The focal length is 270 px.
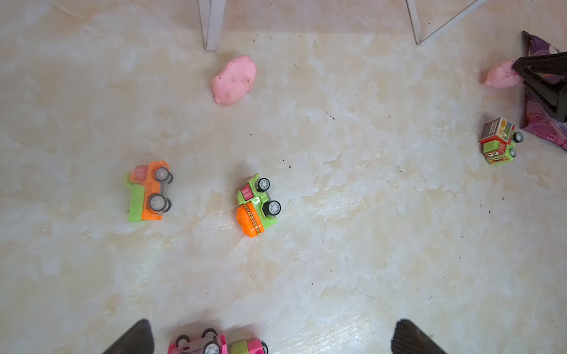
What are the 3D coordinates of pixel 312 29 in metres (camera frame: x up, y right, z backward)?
(0.165, 0.034, -0.322)

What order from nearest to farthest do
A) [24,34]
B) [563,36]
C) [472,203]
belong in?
[24,34]
[472,203]
[563,36]

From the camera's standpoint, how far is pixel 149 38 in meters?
0.26

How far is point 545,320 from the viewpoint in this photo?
1.225 ft

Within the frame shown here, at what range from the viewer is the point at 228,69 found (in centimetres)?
25.0

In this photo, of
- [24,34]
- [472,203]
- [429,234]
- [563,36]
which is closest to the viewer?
[24,34]

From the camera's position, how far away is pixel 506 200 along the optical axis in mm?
384

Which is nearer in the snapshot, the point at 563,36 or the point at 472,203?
the point at 472,203

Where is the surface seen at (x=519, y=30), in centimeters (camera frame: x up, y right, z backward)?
(22.4, 38.6, -45.2)

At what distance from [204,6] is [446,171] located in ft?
1.13

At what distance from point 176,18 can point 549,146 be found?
56.0 cm

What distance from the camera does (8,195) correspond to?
0.20 m

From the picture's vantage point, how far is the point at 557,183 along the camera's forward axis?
0.42m

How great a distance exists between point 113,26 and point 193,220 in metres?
0.19

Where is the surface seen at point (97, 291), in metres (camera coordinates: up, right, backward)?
(-0.088, -0.154, -0.215)

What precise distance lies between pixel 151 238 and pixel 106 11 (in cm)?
20.5

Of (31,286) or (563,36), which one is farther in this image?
(563,36)

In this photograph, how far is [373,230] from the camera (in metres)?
0.31

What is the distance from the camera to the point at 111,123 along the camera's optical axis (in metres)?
0.24

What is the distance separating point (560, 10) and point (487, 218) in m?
0.42

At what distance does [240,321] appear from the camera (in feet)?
0.81

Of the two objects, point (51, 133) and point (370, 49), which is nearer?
point (51, 133)

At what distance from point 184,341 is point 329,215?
0.580 ft
